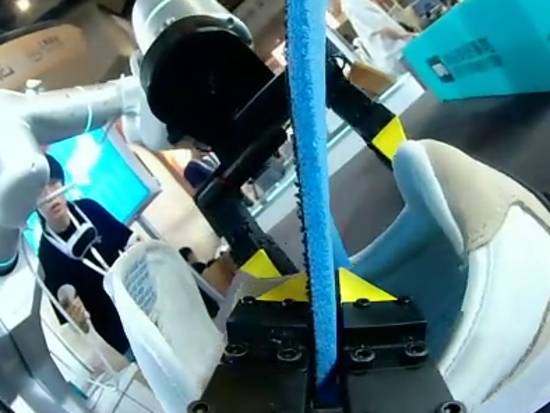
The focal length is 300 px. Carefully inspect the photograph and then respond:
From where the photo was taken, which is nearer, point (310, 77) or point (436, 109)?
point (310, 77)

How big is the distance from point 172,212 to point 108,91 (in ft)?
12.46

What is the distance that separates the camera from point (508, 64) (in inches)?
9.26

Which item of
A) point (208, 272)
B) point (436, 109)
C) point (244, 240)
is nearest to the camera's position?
point (244, 240)

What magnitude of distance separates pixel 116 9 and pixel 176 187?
4.01 metres

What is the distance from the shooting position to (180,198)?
14.589 feet

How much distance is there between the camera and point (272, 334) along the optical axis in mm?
80

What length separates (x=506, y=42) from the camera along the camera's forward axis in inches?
8.32

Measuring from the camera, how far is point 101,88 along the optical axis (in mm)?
513

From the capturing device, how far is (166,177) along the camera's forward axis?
4.61m

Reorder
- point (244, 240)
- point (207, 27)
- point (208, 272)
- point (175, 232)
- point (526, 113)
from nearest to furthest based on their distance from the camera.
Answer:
point (207, 27), point (244, 240), point (526, 113), point (208, 272), point (175, 232)

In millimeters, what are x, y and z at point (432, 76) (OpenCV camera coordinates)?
(291, -242, 454)

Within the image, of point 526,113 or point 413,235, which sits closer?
point 413,235

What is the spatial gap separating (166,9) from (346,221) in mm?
379

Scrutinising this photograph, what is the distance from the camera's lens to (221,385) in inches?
2.54

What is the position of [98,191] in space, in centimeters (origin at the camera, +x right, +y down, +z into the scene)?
(-94.1, -4.0, 135.4)

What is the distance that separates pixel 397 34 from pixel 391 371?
6.349 ft

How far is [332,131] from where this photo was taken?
130.4 cm

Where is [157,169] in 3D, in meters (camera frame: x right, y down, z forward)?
(-1.991, -0.551, 4.622)

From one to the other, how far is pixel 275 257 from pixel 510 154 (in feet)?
0.78

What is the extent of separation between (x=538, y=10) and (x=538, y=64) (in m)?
0.06

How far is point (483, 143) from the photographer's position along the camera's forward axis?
0.27 metres

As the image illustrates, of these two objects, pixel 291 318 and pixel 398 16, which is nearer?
pixel 291 318
